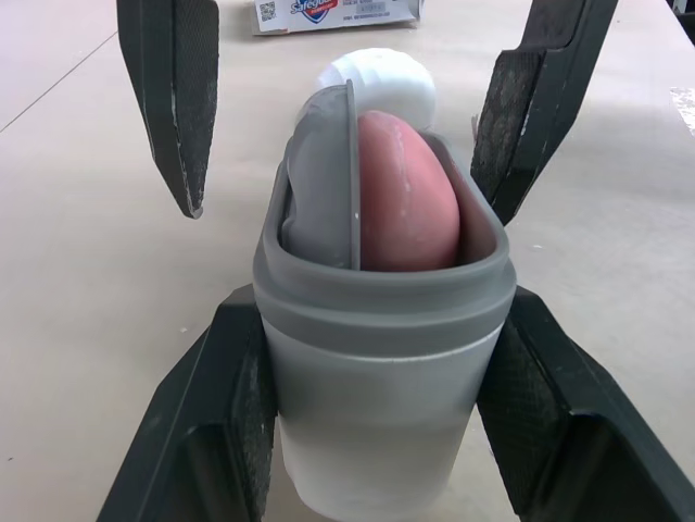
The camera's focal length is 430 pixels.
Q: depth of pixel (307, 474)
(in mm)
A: 87 mm
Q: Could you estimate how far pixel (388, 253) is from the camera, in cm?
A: 7.0 cm
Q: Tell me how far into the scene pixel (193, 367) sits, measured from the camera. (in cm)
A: 6.4 cm
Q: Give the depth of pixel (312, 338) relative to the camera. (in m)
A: 0.062 m
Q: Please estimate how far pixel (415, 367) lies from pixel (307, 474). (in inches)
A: 1.7 in
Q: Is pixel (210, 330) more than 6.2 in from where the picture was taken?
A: No
